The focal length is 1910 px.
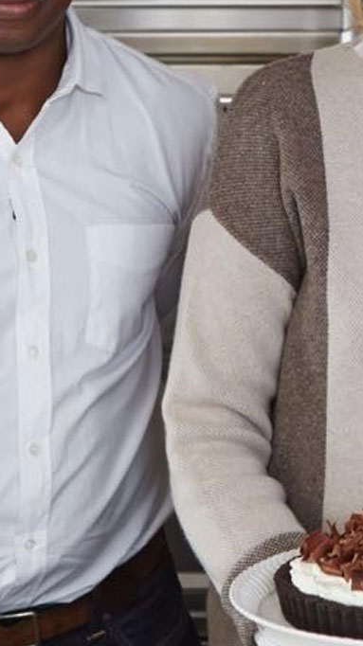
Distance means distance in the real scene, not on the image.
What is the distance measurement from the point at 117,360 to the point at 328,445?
26cm

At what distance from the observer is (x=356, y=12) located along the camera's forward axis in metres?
1.60

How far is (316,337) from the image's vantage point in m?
1.48

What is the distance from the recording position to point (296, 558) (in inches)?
50.4

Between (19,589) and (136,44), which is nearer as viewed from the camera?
(19,589)

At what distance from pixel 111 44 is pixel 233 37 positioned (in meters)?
0.88

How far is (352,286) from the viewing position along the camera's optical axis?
1472 mm

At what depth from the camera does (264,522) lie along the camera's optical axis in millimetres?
1407

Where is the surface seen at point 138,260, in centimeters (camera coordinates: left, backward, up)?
(4, -168, 6)

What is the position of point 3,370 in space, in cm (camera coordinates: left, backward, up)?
(15, -162, -4)

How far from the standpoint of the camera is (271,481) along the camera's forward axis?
1461 mm

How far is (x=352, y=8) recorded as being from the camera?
5.28ft

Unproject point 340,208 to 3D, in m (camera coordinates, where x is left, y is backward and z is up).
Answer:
(-0.12, -1.49, 0.09)

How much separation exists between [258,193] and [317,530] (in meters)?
0.26

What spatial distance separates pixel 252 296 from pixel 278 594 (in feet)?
1.01

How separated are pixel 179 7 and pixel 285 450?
1232mm

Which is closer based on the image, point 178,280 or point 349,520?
point 349,520

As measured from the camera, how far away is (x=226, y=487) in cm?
144

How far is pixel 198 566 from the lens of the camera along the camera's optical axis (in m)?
2.71

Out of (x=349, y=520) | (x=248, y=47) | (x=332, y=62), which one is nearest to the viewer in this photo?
(x=349, y=520)

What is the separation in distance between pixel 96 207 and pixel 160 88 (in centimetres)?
16

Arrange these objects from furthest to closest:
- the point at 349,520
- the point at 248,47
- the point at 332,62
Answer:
the point at 248,47 > the point at 332,62 > the point at 349,520

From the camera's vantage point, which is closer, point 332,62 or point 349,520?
point 349,520
